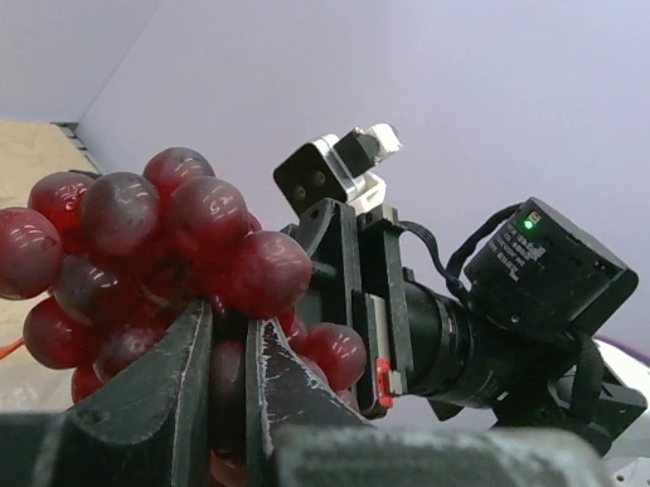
Comparing pixel 537,373 with pixel 412,130, the object at greater depth is pixel 412,130.
Looking at pixel 68,96 and pixel 430,59, what sits nearer the lens is pixel 430,59.
The distance between the lens and pixel 212,30 is 32.1 inches.
The distance from pixel 430,59 to pixel 212,30 is 13.2 inches.
Pixel 139,227 sits 5.1 inches from the camera.
